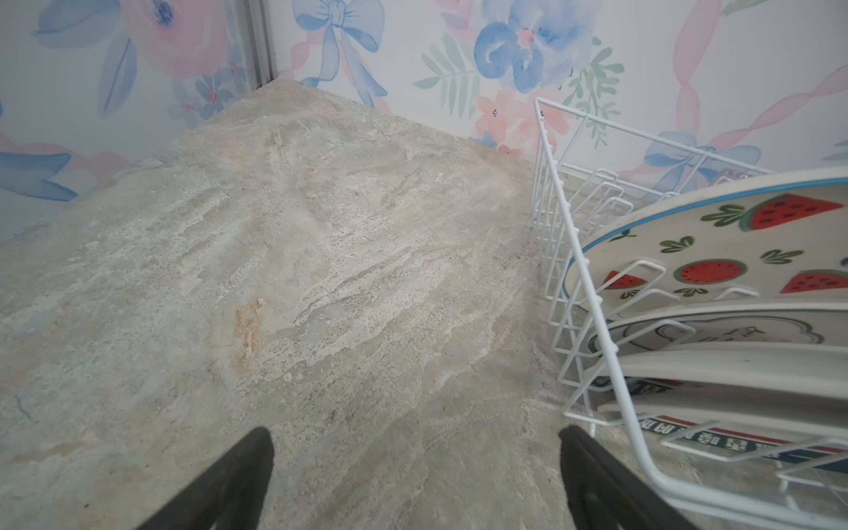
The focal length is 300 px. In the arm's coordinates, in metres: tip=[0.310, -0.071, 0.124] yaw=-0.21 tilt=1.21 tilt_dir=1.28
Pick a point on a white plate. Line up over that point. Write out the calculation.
White plate: at (758, 234)
Where the gripper would land: (376, 498)
Gap right in the picture ≈ 0.183 m
Gap up in the picture ≈ 0.094 m
Picture right, in the arm's axes = (cos(yaw), sin(yaw)) = (cos(-0.21), sin(-0.21)) = (0.978, -0.208)
Picture up, in the arm's axes = (-sin(yaw), cos(yaw)) = (0.208, 0.978)
Move = gap right * picture right + gap up * picture up = 0.183 * (0.978, -0.208) + 0.094 * (0.208, 0.978) = (0.199, 0.054) m
Goal = tip + move = (0.310, -0.071) + (0.199, 0.054) = (0.509, -0.017) m
Distance to move = sqrt(0.199^2 + 0.054^2) = 0.206 m
Lined up already (within 0.02 m)? 0.206 >= 0.02, so no
